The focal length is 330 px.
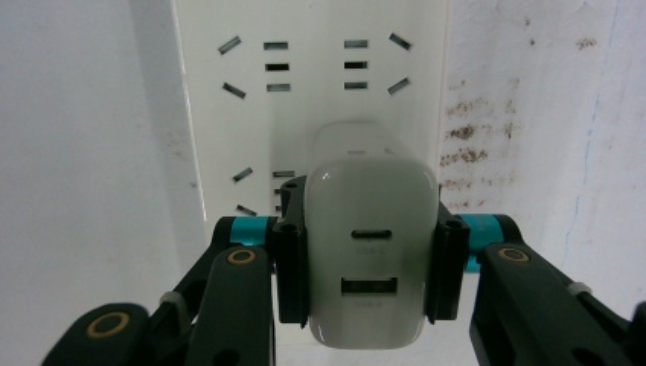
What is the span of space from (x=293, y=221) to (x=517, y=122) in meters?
0.118

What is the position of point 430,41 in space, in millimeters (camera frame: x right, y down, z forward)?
(34, -45, 106)

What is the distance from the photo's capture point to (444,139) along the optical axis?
0.145 meters

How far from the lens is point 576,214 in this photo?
161 mm

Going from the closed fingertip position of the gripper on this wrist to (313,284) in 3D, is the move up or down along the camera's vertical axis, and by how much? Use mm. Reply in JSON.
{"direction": "down", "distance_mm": 19}

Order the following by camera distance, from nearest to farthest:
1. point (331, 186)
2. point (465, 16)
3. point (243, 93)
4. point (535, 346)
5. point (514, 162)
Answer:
point (535, 346) → point (331, 186) → point (243, 93) → point (465, 16) → point (514, 162)

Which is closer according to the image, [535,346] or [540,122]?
[535,346]

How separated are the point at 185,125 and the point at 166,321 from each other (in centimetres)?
9.4

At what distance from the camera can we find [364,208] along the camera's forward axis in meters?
0.075

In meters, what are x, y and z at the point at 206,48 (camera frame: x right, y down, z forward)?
(-0.036, -0.042, 0.102)

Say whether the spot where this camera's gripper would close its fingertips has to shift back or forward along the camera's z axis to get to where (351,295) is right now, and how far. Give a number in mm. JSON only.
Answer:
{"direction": "back", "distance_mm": 31}

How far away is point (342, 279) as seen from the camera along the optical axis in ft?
0.265

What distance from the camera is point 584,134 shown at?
0.487 ft

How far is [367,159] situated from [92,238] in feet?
0.466

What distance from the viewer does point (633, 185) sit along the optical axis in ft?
0.517

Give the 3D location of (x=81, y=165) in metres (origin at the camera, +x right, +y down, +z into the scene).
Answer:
(-0.102, -0.007, 0.139)

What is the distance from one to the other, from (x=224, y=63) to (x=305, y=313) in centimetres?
7.8

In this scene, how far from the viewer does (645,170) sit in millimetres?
156

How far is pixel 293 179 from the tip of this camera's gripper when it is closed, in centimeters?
2.2

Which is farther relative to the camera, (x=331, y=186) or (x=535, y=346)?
(x=331, y=186)

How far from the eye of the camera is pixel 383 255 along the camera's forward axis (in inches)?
3.10

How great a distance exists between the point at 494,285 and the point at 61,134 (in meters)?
0.163

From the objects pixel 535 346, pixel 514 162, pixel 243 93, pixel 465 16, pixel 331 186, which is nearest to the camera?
pixel 535 346

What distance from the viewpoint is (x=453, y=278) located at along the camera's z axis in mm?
80

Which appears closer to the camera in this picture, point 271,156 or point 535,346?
point 535,346

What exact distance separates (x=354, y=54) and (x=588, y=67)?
10.9 centimetres

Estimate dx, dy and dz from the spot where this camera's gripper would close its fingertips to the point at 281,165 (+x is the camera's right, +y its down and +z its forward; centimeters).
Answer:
(-2.3, -1.2, 0.2)
